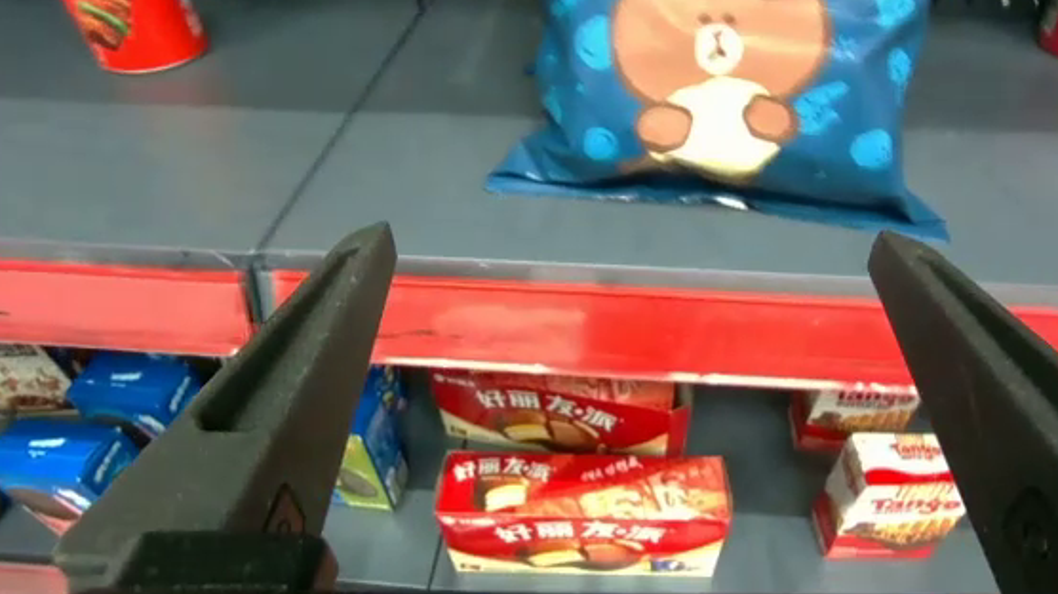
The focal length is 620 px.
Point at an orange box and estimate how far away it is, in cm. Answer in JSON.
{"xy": [539, 513], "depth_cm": 50.3}
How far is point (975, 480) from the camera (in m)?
0.090
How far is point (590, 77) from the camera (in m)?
0.284
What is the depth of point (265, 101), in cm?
36.9
